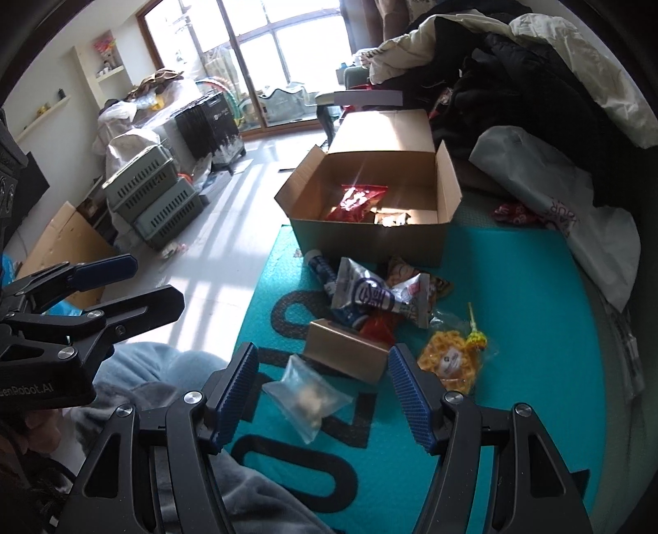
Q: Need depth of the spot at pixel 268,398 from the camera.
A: 30 centimetres
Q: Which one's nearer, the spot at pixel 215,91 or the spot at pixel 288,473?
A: the spot at pixel 288,473
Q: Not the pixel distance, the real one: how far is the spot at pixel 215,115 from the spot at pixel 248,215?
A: 94 centimetres
